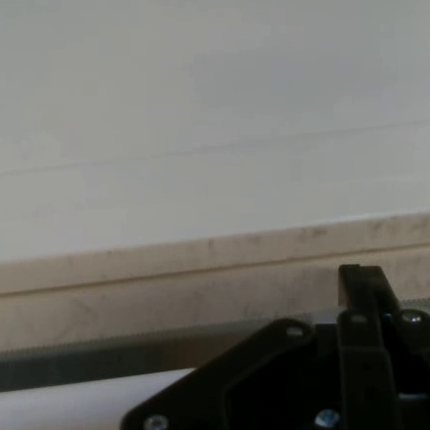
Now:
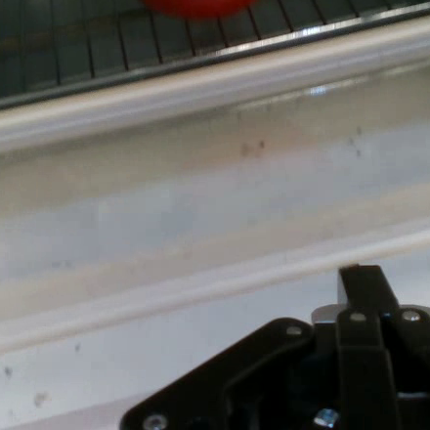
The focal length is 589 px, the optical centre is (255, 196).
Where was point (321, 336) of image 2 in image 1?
on the gripper
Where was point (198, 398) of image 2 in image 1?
on the gripper
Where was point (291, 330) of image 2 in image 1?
on the gripper
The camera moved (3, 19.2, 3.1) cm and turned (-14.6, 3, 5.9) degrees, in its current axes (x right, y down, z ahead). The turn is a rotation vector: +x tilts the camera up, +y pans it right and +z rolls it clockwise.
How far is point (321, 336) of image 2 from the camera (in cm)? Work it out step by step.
Same point in image 1: it moves with the camera, so can't triangulate
Estimated depth ≈ 13.5 cm
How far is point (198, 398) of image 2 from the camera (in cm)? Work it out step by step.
Same point in image 1: it moves with the camera, so can't triangulate
Estimated depth ≈ 10.9 cm
